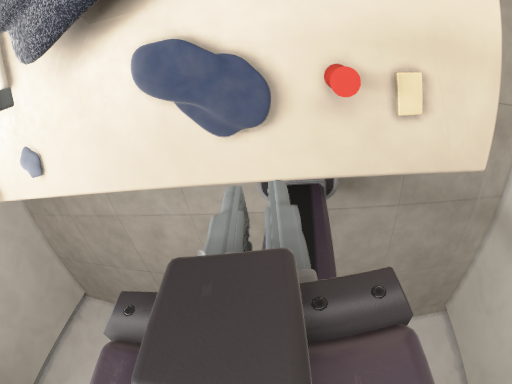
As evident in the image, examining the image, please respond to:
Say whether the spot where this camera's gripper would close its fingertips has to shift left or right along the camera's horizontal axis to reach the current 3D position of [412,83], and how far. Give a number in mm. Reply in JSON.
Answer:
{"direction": "right", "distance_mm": 303}

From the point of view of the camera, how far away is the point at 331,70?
0.399m

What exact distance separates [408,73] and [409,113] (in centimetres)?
8.2

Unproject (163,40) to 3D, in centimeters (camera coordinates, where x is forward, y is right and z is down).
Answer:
(40.3, -18.4, -30.1)

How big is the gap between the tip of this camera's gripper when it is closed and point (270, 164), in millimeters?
394

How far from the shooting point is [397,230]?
1.514m

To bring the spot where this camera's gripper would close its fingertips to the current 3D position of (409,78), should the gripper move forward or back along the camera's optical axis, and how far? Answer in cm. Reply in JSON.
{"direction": "forward", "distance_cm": 22.0}

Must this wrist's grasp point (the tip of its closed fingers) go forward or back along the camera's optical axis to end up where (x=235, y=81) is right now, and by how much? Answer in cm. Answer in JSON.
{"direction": "forward", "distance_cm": 27.3}

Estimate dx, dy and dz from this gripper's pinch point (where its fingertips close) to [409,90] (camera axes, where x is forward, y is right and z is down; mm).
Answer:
(233, 299, -205)

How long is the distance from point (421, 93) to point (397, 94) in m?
0.055

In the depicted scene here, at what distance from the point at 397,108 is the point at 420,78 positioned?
8.1cm

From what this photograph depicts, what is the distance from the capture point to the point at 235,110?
46.2 centimetres

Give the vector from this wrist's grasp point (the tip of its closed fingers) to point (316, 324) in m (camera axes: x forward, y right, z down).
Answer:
(-0.101, 0.014, 0.029)

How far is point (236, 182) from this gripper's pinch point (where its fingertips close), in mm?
431

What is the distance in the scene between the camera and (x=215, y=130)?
509 millimetres

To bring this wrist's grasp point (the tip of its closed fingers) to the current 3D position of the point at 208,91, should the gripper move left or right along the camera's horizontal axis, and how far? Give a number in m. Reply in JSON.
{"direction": "left", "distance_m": 0.094}

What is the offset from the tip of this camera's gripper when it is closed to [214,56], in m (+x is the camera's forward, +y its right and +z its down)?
(0.252, -0.079, -0.259)

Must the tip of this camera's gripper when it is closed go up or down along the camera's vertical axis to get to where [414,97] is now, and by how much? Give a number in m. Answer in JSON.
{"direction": "up", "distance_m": 0.193}

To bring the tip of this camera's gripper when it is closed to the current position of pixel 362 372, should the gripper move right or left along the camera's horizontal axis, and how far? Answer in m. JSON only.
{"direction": "right", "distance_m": 0.023}

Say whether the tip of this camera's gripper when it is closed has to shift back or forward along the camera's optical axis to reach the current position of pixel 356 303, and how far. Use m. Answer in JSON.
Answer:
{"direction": "back", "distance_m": 0.098}
